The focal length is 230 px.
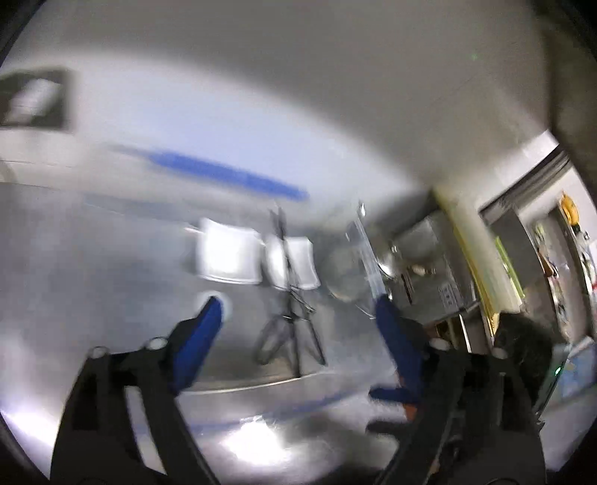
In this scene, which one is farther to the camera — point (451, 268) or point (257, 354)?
point (451, 268)

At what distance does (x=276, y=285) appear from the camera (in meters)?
0.392

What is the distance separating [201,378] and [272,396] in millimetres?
109

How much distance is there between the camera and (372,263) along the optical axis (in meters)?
0.359

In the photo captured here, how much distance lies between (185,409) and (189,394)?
0.023 m

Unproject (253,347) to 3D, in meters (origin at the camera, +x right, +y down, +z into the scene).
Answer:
(-0.063, 0.153, 0.315)

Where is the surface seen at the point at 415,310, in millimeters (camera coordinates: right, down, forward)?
(305, 167, 514)

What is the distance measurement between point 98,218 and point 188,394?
289mm

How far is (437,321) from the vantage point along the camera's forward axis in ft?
1.511

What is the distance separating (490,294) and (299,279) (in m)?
0.403

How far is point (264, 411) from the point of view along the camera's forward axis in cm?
26.5

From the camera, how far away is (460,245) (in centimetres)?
41.7

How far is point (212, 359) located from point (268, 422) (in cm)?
12.4

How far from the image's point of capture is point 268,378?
0.984 ft

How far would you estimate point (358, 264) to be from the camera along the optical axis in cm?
39.2

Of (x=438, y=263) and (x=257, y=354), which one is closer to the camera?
(x=257, y=354)

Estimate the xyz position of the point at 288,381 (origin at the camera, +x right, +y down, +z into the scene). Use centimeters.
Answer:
(-1.1, 21.2, 31.4)

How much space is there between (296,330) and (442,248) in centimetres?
38.2

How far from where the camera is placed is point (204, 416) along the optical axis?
218mm

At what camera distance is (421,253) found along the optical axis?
0.513 m
